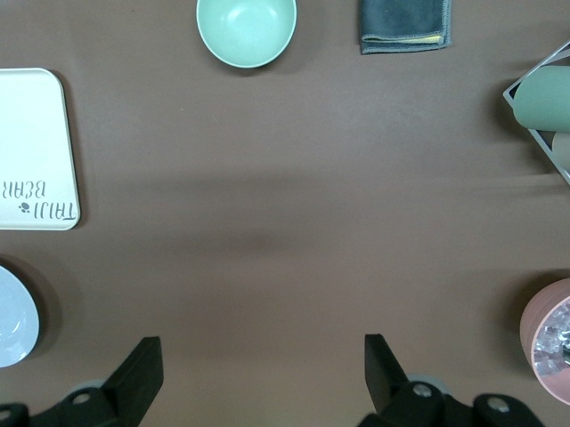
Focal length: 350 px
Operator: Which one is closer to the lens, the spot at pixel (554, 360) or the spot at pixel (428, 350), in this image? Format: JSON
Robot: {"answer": "spot at pixel (554, 360)"}
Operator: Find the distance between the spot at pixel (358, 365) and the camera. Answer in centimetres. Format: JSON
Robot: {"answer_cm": 60.8}
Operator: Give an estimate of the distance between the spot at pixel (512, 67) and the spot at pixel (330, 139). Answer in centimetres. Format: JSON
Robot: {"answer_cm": 27.5}
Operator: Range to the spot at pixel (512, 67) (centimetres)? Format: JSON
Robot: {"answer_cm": 48.7}
